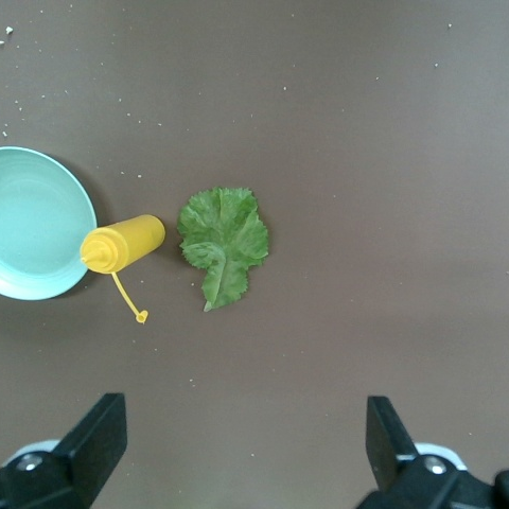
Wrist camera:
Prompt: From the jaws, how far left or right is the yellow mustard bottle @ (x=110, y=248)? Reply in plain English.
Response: To line the gripper up with the yellow mustard bottle @ (x=110, y=248), it needs to move 0.149 metres to the left.

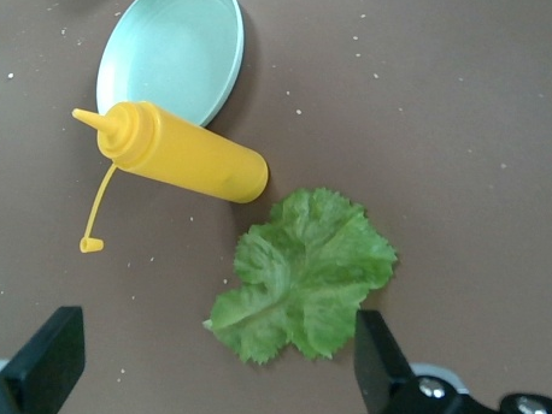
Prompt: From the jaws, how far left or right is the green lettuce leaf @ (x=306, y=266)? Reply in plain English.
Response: To line the gripper up with the green lettuce leaf @ (x=306, y=266), it needs to move 0.051 metres to the right.

